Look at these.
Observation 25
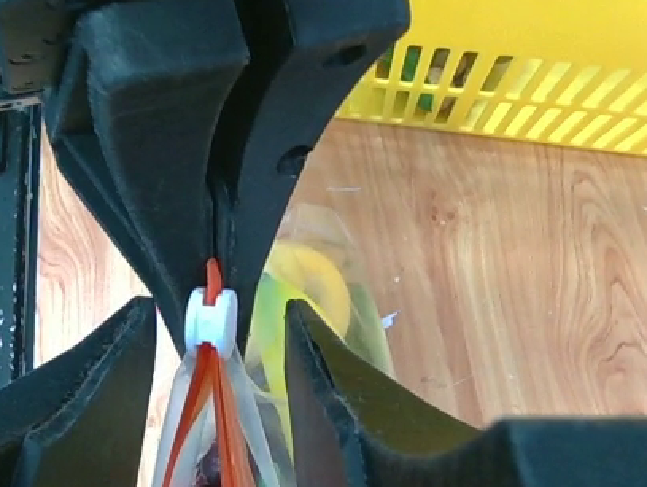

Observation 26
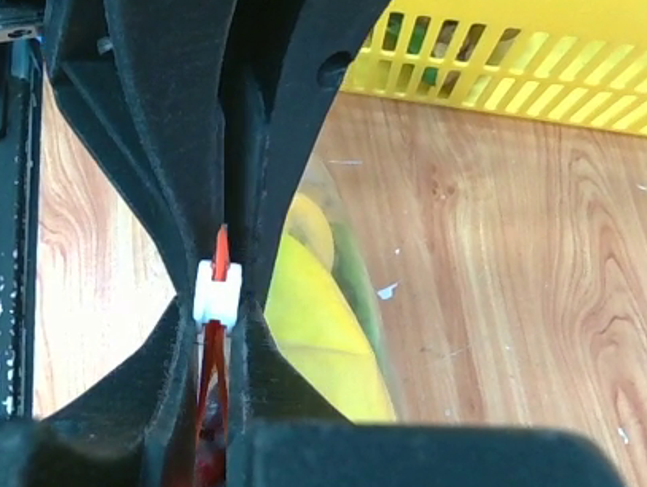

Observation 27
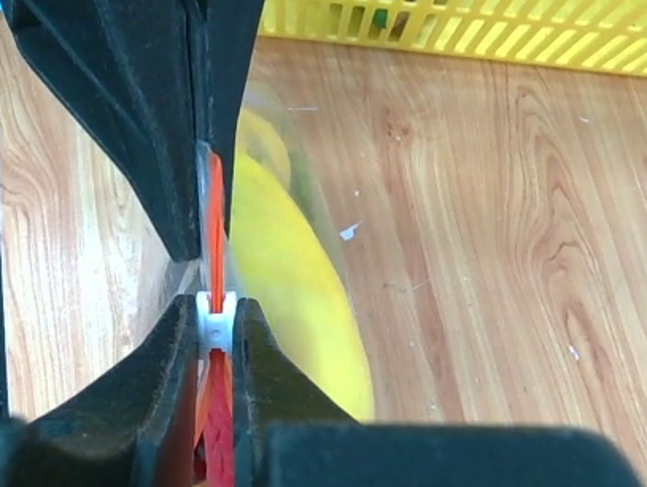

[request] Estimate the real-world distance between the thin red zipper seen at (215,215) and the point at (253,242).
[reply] 82 mm
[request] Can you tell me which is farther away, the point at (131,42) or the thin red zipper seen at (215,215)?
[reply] the thin red zipper seen at (215,215)
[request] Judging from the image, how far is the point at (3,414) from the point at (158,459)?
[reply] 350 mm
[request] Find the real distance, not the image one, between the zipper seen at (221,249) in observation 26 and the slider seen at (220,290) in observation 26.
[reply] 9 mm
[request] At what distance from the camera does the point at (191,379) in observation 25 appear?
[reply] 140 mm
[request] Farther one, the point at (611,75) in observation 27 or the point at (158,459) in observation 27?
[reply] the point at (611,75) in observation 27
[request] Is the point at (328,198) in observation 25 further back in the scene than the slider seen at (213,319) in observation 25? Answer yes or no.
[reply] yes
